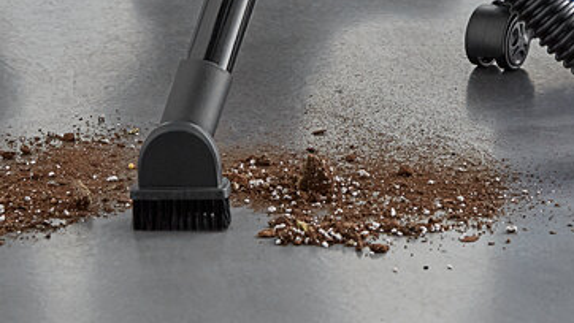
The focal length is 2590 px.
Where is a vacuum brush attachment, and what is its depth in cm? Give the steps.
Location: (186, 157)
Endpoints: (173, 230), (202, 60)
Size in the image = sqrt((202 - 173)**2 + (230 - 60)**2) = 172 px
Real size ~ 11.7 cm
Distance from the camera = focal length * real size / size in the image = 2590 * 11.7 / 172 = 176.2 cm
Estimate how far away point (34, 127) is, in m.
1.950
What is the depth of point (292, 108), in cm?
197.9
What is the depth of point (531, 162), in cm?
187.8
